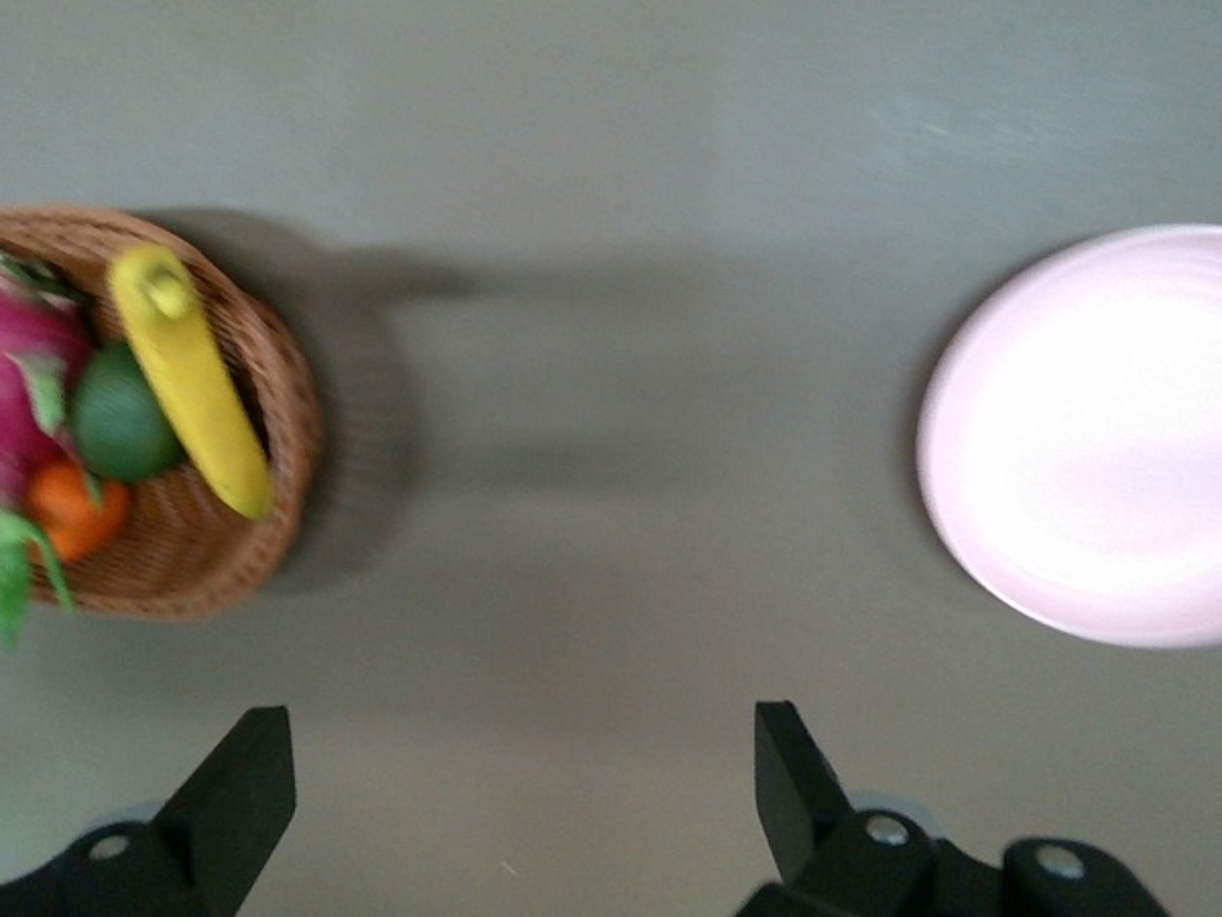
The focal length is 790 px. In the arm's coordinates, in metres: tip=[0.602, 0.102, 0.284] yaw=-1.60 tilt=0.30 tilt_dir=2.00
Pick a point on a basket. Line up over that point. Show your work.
Basket: at (279, 397)
Going straight down, the gripper lands at: (691, 416)
Gap right in the picture ≈ -0.211 m
Gap up in the picture ≈ 0.015 m
Picture right, in the arm's axes = (cos(yaw), sin(yaw)) = (cos(-1.60), sin(-1.60)) = (-0.029, -1.000)
Picture up, in the arm's axes = (-sin(yaw), cos(yaw)) = (1.000, -0.029)
Move = gap right × picture right + gap up × picture up = -0.211 × (-0.029, -1.000) + 0.015 × (1.000, -0.029) = (0.021, 0.211) m
New position = tip + move = (0.602, 0.102) + (0.021, 0.211) = (0.623, 0.313) m
Length of the move = √(0.021² + 0.211²) = 0.212 m
Lined up before moving (within 0.02 m)? 0.212 ≥ 0.02, so no
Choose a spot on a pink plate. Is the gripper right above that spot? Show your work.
Pink plate: at (1080, 440)
Going straight down, the gripper lands at: (691, 416)
Gap right in the picture ≈ 0.189 m
Gap up in the picture ≈ -0.001 m
Picture right, in the arm's axes = (cos(yaw), sin(yaw)) = (cos(-1.60), sin(-1.60)) = (-0.029, -1.000)
Picture up, in the arm's axes = (-sin(yaw), cos(yaw)) = (1.000, -0.029)
Move = gap right × picture right + gap up × picture up = 0.189 × (-0.029, -1.000) + (-0.001) × (1.000, -0.029) = (-0.006, -0.189) m
New position = tip + move = (0.602, 0.102) + (-0.006, -0.189) = (0.596, -0.087) m
Length of the move = √((-0.006)² + (-0.189)²) = 0.189 m
Lined up (within 0.02 m)? 0.189 ≥ 0.02, so no
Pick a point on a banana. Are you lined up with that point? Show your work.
Banana: at (190, 373)
Going straight down, the gripper lands at: (691, 416)
Gap right in the picture ≈ -0.255 m
Gap up in the picture ≈ 0.029 m
Picture right, in the arm's axes = (cos(yaw), sin(yaw)) = (cos(-1.60), sin(-1.60)) = (-0.029, -1.000)
Picture up, in the arm's axes = (-sin(yaw), cos(yaw)) = (1.000, -0.029)
Move = gap right × picture right + gap up × picture up = -0.255 × (-0.029, -1.000) + 0.029 × (1.000, -0.029) = (0.036, 0.254) m
New position = tip + move = (0.602, 0.102) + (0.036, 0.254) = (0.638, 0.356) m
Length of the move = √(0.036² + 0.254²) = 0.257 m
Lined up (within 0.02 m)? 0.257 ≥ 0.02, so no
